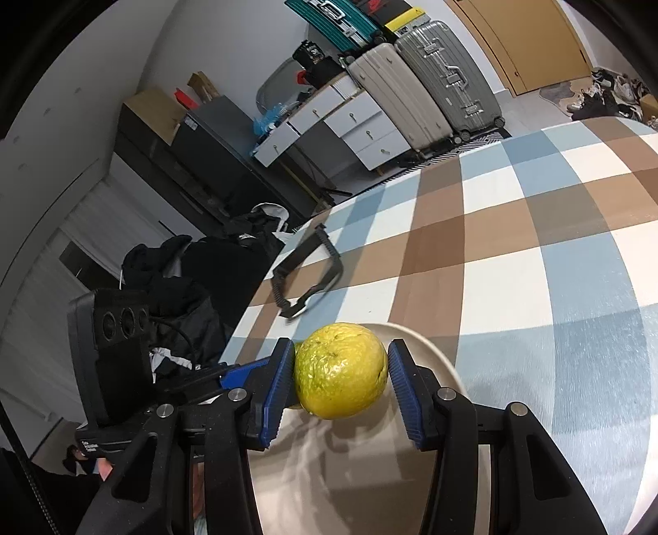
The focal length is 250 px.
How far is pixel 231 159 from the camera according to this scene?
1727 mm

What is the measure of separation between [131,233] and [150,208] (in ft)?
1.647

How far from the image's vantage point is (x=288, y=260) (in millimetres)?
402

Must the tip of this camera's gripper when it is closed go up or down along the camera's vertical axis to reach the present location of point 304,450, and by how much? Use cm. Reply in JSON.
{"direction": "down", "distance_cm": 9.8}

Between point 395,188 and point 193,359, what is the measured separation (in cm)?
66.8

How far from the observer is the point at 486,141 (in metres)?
1.066

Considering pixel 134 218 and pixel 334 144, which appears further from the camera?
pixel 134 218

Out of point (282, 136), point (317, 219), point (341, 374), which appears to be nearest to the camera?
point (341, 374)

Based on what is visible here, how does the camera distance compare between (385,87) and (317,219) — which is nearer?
(317,219)

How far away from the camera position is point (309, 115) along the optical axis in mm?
1365

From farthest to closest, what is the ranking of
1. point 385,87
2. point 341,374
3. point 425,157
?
point 425,157 → point 385,87 → point 341,374

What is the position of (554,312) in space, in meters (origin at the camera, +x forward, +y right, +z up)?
(0.113, 0.131, -0.017)

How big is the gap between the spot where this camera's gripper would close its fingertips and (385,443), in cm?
7.0

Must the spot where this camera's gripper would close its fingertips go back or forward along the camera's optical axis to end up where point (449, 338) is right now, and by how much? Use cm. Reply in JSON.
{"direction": "forward", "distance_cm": 3.1}

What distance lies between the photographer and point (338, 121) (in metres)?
1.367

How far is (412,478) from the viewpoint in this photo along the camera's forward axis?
0.110m

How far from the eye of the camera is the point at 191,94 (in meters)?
1.649

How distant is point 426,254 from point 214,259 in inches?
26.81

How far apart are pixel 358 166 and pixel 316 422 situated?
2229 mm

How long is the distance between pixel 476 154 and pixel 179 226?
3355 millimetres

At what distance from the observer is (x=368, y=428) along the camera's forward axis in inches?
6.02

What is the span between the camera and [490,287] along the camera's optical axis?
160mm

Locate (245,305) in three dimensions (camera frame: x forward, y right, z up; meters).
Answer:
(0.683, -0.271, -0.059)

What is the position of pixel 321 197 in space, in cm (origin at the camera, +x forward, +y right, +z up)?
(219.8, -17.8, 79.6)

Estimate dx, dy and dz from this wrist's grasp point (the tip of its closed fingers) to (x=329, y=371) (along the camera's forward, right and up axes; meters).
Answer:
(-0.032, -0.006, 0.002)

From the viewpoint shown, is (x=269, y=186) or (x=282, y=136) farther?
(x=269, y=186)

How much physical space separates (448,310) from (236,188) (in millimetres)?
2215
